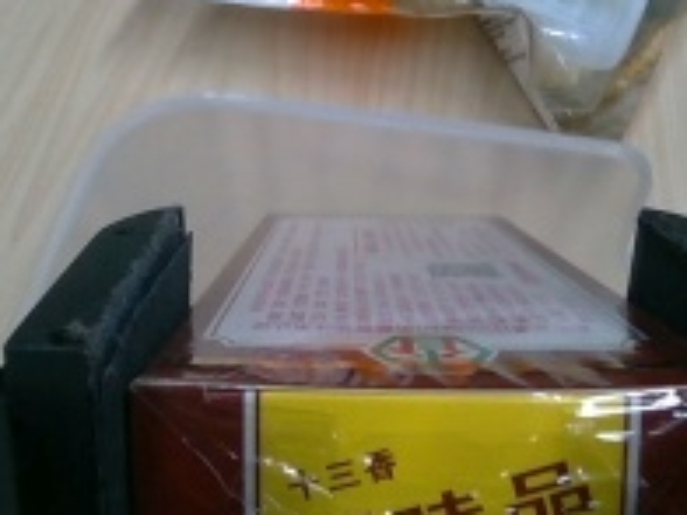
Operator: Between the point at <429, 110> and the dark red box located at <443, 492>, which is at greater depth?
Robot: the point at <429, 110>
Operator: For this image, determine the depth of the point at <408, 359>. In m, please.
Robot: 0.076 metres
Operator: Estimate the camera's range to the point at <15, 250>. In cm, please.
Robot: 26.1 centimetres
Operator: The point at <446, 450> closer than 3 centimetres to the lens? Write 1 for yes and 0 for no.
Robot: 0
